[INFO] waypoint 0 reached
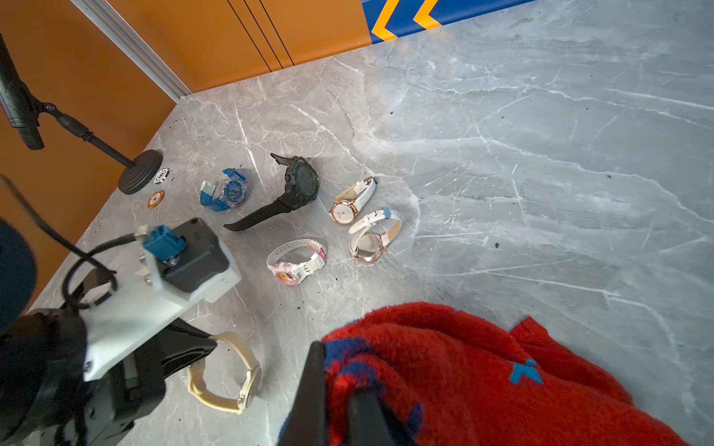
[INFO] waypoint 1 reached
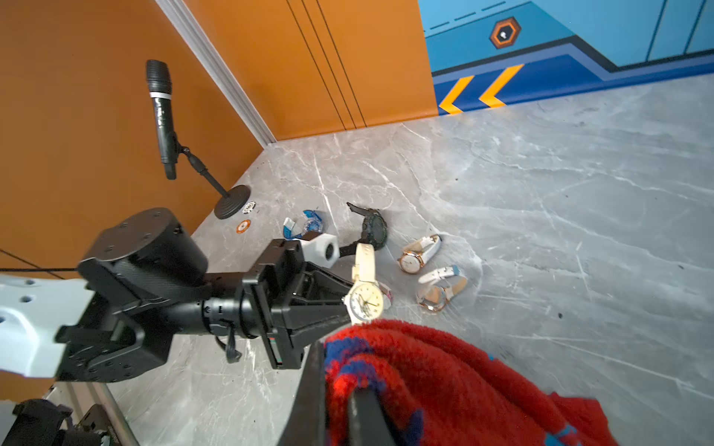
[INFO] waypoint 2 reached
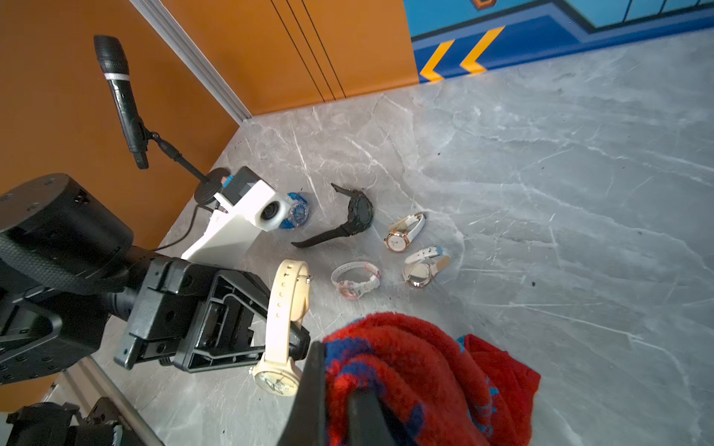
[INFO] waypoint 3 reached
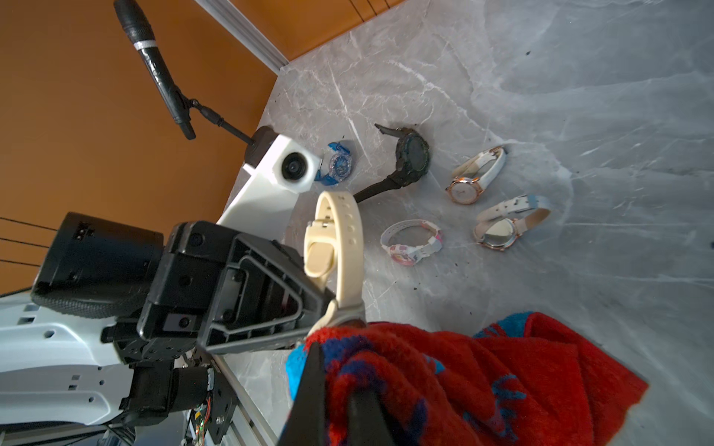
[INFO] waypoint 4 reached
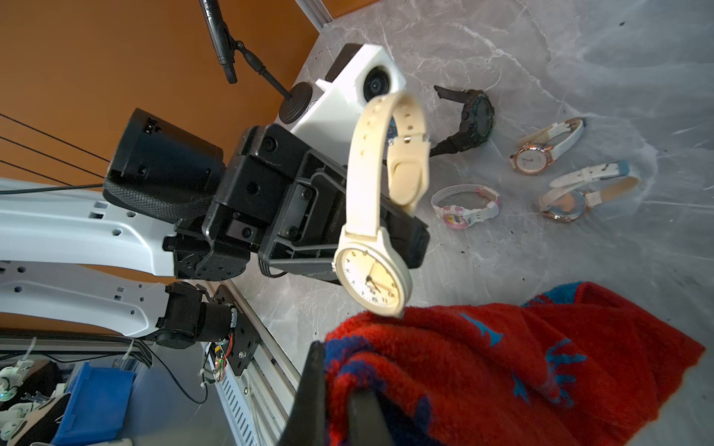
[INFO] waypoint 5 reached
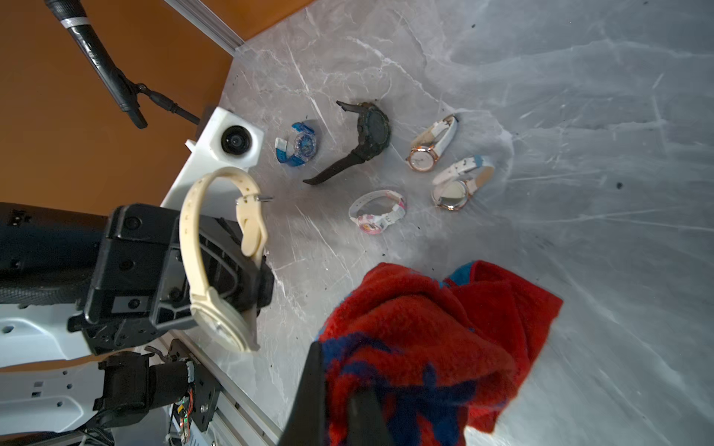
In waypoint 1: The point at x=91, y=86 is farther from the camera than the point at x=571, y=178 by 8.9 inches.
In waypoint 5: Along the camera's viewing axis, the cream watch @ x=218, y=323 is 4.2 inches out.
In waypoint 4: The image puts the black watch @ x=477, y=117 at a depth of 11.1 inches.
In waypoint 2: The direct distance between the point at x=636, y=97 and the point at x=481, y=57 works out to 9.8 inches.
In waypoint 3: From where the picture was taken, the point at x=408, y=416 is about 2.7 inches away.
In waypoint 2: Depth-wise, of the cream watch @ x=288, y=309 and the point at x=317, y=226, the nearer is the cream watch @ x=288, y=309.
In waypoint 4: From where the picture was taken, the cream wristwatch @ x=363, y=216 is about 3.4 inches away.
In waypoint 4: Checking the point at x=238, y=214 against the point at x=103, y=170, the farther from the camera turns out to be the point at x=103, y=170.
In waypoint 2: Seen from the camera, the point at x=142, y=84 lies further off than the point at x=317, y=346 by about 22.2 inches.
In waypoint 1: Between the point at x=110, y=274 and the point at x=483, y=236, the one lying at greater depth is the point at x=483, y=236.
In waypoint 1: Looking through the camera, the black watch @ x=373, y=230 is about 14.6 inches away.
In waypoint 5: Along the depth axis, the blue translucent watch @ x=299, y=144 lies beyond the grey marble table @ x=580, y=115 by 6.7 inches.
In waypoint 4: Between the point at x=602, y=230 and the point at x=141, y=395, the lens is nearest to the point at x=602, y=230.
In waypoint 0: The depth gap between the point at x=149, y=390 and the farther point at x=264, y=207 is 7.0 inches.
